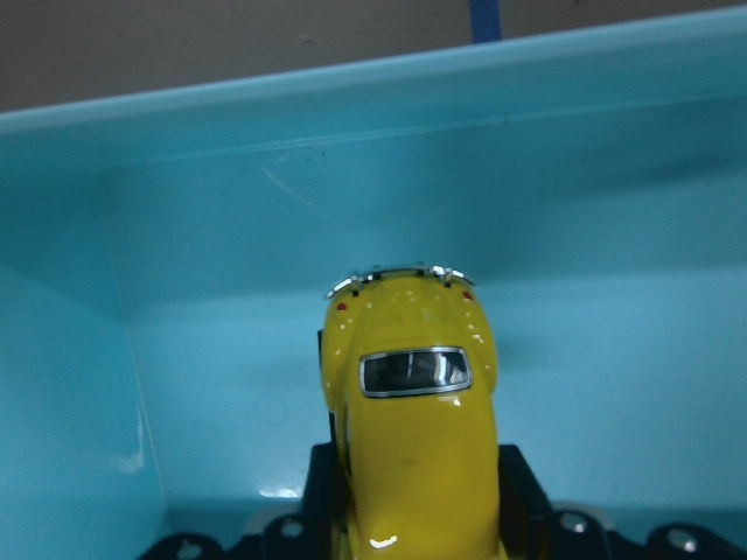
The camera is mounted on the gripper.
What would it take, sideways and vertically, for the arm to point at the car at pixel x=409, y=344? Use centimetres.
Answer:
0.4 left / 4.6 up
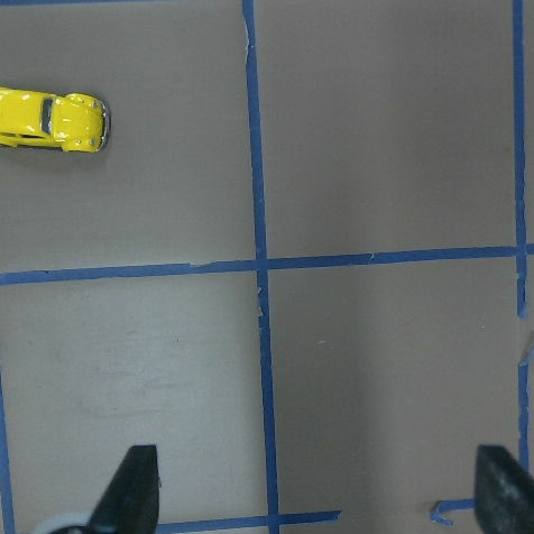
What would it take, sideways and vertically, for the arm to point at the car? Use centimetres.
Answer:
23.2 left / 15.5 up
